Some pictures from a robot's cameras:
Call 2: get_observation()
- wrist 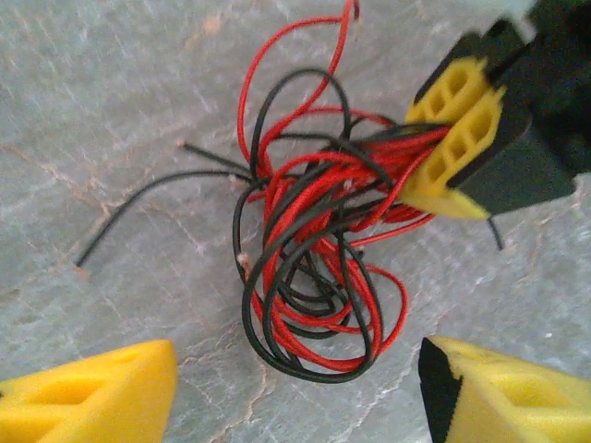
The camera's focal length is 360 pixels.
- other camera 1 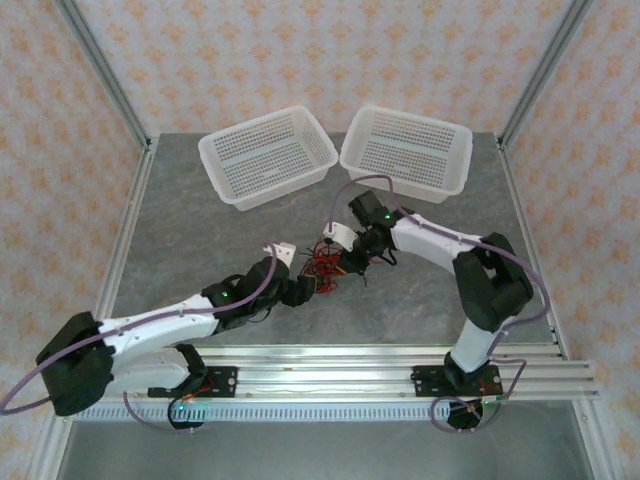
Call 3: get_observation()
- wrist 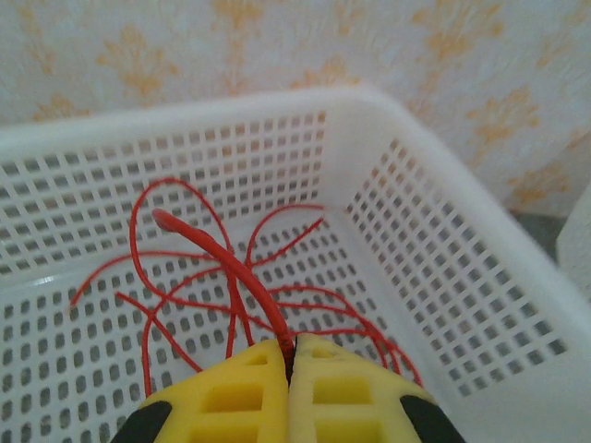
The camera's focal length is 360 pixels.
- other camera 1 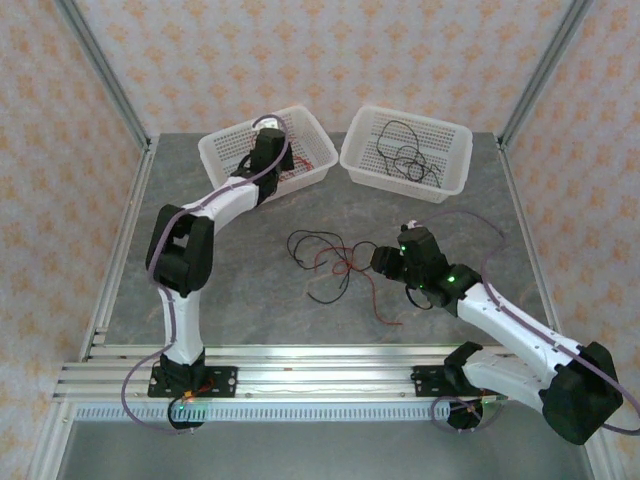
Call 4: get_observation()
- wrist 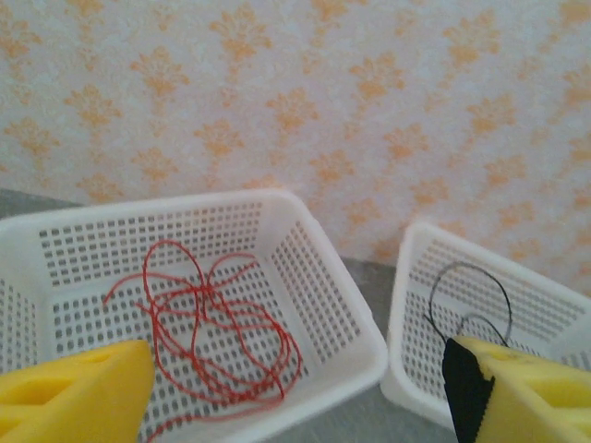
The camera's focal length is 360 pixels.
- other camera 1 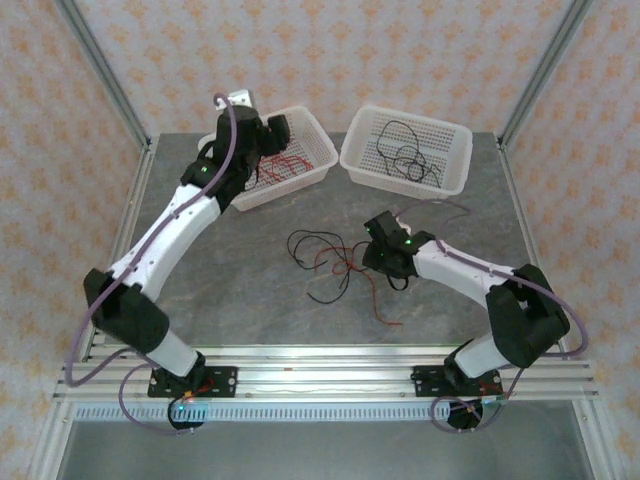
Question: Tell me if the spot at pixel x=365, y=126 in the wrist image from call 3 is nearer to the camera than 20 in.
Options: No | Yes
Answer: Yes

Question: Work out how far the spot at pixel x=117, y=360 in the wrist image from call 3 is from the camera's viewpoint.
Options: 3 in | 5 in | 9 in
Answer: 9 in

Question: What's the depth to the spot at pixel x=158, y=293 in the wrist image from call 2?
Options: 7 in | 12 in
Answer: 7 in

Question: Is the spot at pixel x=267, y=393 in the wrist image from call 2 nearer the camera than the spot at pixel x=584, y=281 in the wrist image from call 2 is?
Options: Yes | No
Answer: Yes

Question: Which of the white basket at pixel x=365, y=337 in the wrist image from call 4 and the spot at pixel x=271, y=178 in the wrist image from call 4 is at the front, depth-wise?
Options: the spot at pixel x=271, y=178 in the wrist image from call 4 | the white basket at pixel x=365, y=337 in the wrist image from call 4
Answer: the white basket at pixel x=365, y=337 in the wrist image from call 4

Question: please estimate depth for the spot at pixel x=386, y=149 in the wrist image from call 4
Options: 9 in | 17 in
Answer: 17 in

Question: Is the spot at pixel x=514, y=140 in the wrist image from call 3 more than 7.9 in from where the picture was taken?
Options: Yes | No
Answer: Yes

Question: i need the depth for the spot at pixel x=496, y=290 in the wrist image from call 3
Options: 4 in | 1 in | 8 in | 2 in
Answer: 8 in

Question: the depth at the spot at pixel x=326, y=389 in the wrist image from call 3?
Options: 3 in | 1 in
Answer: 3 in

